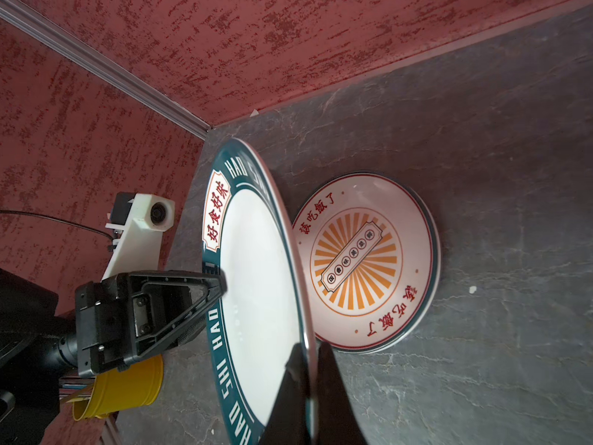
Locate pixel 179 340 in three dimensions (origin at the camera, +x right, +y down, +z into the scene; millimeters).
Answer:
(-106, 100, 236)

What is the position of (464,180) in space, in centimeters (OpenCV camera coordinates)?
(18.6, -4.4, 26.6)

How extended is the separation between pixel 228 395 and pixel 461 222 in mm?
263

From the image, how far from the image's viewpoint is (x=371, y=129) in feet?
1.19

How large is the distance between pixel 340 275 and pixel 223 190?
0.625 feet

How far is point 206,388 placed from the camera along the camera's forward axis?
44.2cm

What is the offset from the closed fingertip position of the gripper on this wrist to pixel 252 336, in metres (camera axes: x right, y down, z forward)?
(-0.033, 0.025, 0.079)

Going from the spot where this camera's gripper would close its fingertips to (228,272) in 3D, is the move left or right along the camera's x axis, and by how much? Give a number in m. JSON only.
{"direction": "left", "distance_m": 0.058}

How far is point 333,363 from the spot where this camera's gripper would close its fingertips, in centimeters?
1.7

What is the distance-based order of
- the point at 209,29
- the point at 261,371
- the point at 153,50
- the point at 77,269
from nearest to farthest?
1. the point at 261,371
2. the point at 209,29
3. the point at 153,50
4. the point at 77,269

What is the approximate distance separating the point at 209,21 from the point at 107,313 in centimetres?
42.1

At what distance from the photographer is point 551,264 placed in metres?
0.21

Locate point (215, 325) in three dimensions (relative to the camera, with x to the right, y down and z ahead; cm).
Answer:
(-6.9, 8.3, 22.1)

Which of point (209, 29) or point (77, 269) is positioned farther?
point (77, 269)

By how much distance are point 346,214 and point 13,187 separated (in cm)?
63.4

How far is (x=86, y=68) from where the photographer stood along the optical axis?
0.56 metres

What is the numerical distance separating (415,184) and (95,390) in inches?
23.55

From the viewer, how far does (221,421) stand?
0.40m

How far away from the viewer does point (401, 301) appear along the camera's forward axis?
0.842ft

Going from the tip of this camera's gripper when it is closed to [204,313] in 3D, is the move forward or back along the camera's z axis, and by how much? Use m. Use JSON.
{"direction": "forward", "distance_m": 0.134}

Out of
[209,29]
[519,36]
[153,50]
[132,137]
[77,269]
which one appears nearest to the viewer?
[519,36]

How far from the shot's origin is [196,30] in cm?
42.8

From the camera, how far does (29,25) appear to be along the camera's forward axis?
490 millimetres

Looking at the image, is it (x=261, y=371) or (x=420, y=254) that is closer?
(x=261, y=371)

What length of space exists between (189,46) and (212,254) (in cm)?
43.3

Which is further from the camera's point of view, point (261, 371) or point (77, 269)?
point (77, 269)

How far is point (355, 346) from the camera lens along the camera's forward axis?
0.27 m
